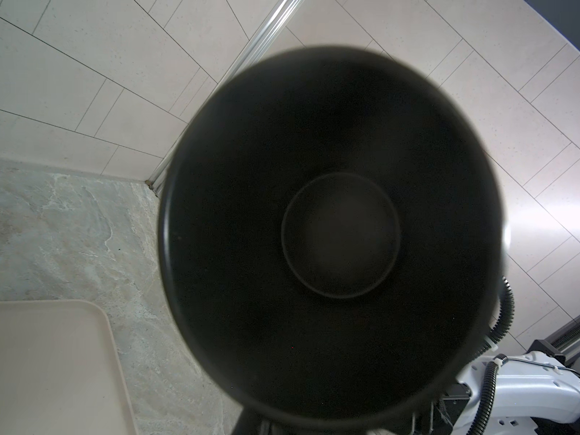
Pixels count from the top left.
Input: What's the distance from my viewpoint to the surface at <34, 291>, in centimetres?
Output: Maybe 31.1 cm.
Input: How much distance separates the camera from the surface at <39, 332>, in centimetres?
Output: That's 28.1 cm.
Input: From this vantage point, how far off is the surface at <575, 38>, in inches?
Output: The depth is 21.5 in.
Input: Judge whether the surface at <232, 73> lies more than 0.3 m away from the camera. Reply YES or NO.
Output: YES
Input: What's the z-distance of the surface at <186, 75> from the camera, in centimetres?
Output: Estimated at 60.0 cm.
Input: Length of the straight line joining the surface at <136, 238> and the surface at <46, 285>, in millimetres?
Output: Around 195 mm.
